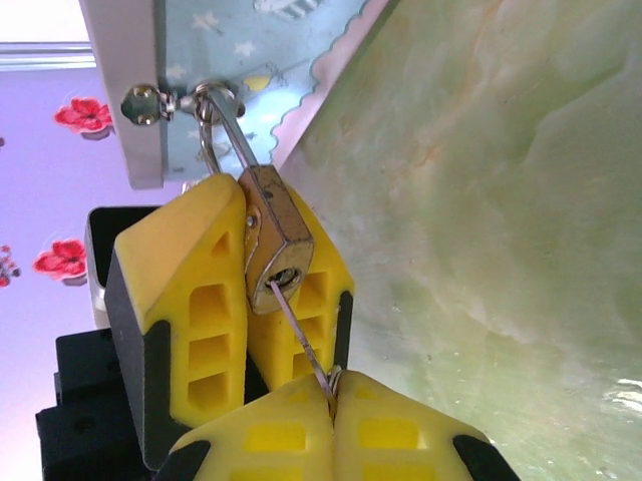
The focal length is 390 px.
Guess how far pixel <31, 33> is from the lens. That's 26.8in.
Find which of pixel <321, 362> and pixel <585, 204> lies farther from the camera. Pixel <321, 362> sits farther back.
What is the distance between the camera and pixel <297, 455>? Its depth is about 2.4in.
